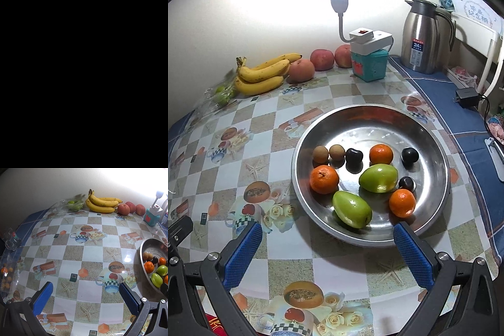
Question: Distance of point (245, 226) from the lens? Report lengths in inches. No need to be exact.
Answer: About 8 inches.

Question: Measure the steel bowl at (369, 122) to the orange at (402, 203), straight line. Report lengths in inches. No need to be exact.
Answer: They're about 6 inches apart.

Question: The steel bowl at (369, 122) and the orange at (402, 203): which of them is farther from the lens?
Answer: The steel bowl is the more distant one.

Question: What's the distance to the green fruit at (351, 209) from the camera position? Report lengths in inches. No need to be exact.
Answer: It's roughly 7 inches from the lens.

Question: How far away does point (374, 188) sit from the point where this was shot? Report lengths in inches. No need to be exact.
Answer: Roughly 8 inches.

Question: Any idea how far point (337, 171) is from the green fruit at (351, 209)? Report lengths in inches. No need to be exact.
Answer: About 3 inches.

